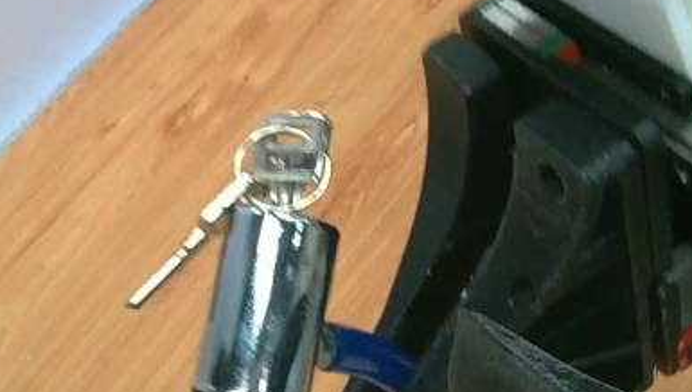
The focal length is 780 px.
> Work out whether the spot at (44, 115) or the spot at (601, 180) is the more distant one. Answer in a sentence.
Depth comparison of the spot at (44, 115) and the spot at (601, 180): the farther is the spot at (44, 115).
> which of the spot at (567, 124) and the spot at (205, 124) does the camera see from farther away
Answer in a sentence.
Of the spot at (567, 124) and the spot at (205, 124), the one with the larger depth is the spot at (205, 124).
> At what distance from the camera does the spot at (457, 351) appear? Answer in a sentence.
The estimated depth of the spot at (457, 351) from the camera is 148mm.
> Checking: how far is the spot at (613, 0) from my camera right now? Answer in a sentence.
The distance from the camera to the spot at (613, 0) is 162mm.
> Please tell me the depth of the spot at (473, 320) as seen from the camera. Answer in a sentence.
The distance from the camera to the spot at (473, 320) is 142mm.
> Checking: how far is the spot at (613, 0) from the spot at (601, 180)? Answer in a sentence.
The spot at (601, 180) lies at a distance from the spot at (613, 0) of about 36mm.
